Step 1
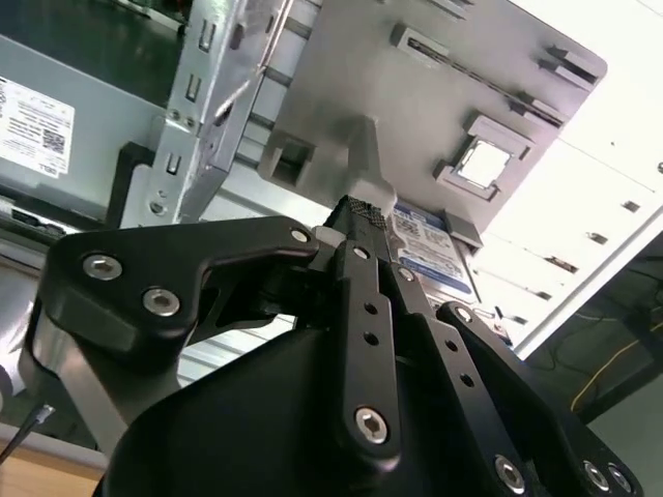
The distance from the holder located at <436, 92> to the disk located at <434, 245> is 0.123 meters.
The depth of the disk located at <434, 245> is 0.324 meters.
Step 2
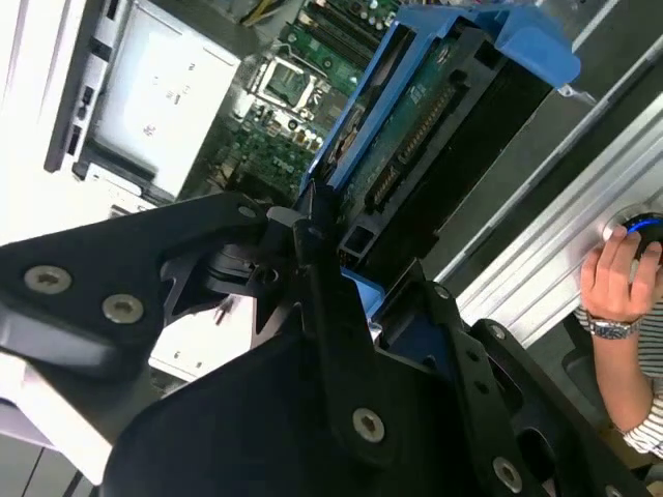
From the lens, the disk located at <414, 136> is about 0.113 meters away.
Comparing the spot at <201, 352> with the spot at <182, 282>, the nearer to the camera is the spot at <182, 282>.
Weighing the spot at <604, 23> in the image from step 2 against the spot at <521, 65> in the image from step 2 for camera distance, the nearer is the spot at <521, 65> in the image from step 2.
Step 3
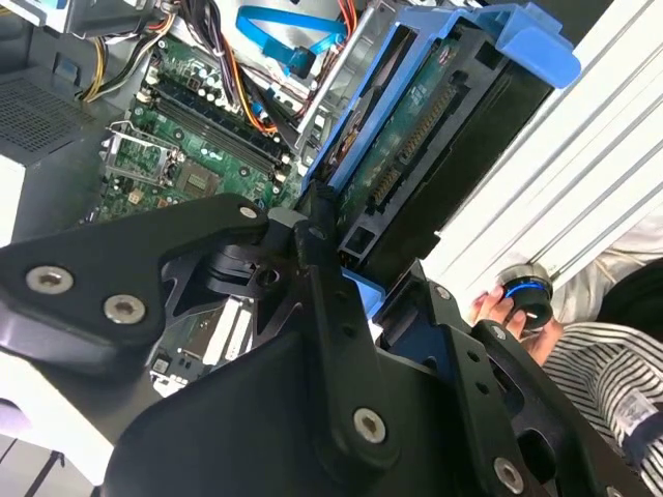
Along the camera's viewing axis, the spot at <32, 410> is 0.064 meters out.
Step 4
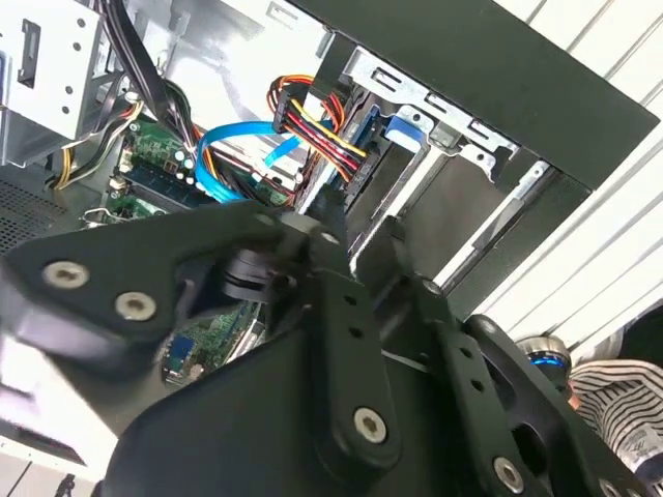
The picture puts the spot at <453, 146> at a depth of 0.195 meters.
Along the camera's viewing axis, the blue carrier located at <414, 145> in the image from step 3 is 0.113 meters out.
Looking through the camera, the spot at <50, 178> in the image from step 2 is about 0.525 meters away.
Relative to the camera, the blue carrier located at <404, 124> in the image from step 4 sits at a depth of 0.187 meters.
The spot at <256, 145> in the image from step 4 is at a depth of 0.363 meters.
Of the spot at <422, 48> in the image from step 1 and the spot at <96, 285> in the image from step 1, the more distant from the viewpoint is the spot at <422, 48> in the image from step 1.
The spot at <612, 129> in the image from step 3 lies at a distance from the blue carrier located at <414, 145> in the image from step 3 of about 0.410 meters.
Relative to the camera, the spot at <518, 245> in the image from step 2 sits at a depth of 0.551 meters.
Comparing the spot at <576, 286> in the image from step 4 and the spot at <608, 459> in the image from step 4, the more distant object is the spot at <576, 286> in the image from step 4.
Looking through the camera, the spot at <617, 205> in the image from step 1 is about 0.383 meters away.
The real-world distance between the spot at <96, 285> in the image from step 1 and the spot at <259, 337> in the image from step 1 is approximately 0.438 meters.
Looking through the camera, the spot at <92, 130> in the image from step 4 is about 0.277 meters away.
